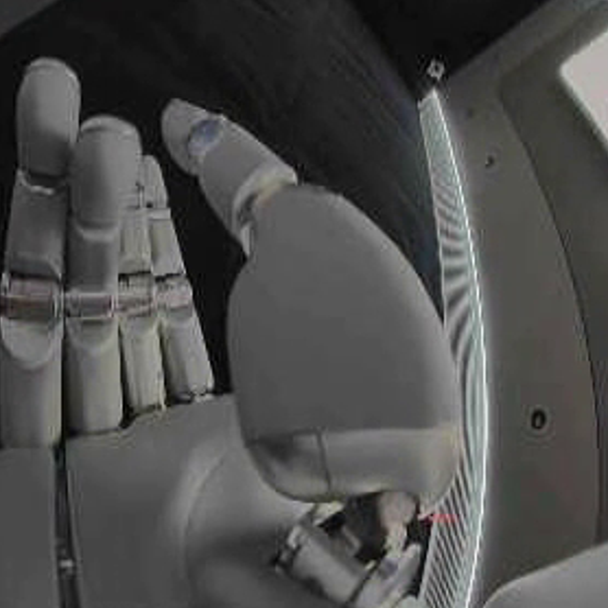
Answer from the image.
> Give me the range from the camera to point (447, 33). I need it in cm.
220.1 centimetres
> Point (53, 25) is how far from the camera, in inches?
16.1 inches
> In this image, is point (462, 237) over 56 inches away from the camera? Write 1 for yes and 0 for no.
1
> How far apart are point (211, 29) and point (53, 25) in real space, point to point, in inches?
21.9 inches
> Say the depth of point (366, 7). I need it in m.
2.088 metres
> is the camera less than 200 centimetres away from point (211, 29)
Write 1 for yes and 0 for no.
1
